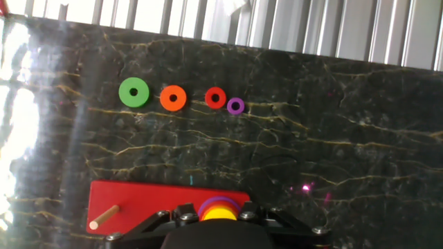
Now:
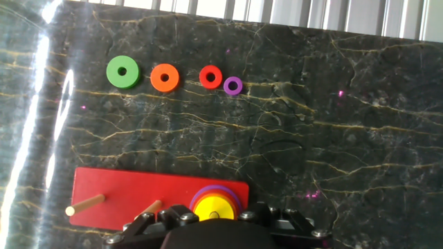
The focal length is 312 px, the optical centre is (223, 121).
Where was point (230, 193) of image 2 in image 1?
[233, 203]
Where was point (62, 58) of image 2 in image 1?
[76, 78]
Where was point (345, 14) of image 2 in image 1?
[336, 42]
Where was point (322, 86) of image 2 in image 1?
[315, 106]
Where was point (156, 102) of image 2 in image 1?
[164, 119]
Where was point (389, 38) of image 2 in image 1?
[375, 64]
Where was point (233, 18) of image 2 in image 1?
[236, 43]
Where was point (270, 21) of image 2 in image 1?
[269, 47]
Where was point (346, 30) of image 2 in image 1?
[337, 56]
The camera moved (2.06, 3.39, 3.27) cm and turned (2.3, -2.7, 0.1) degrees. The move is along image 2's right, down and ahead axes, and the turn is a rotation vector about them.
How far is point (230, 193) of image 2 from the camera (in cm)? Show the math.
In image 1: (233, 203)
Lens distortion: small
With the camera's turn undone = (233, 203) rotated by (-2.3, 2.7, -0.1) degrees = (248, 217)
Parallax in y = 217 − 193 = 24 px
Pixels from centre = 217 − 121 = 96 px
Depth = (focal length × move down − pixels from centre × move ahead) ÷ parallax = (312 × 3.39 − 96 × 3.27) ÷ 24 = (1057.68 − 313.92) ÷ 24 = 743.76 ÷ 24 = 31.0 cm
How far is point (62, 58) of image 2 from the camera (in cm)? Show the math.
In image 1: (76, 78)
Lens distortion: small
With the camera's turn undone = (76, 78) rotated by (-2.3, 2.7, -0.1) degrees = (94, 92)
Parallax in y = 92 − 58 = 34 px
Pixels from centre = 92 − 121 = -29 px
Depth = (focal length × move down − pixels from centre × move ahead) ÷ parallax = (312 × 3.39 − (-29) × 3.27) ÷ 34 = (1057.68 − (-94.83)) ÷ 34 = 1152.51 ÷ 34 = 33.9 cm
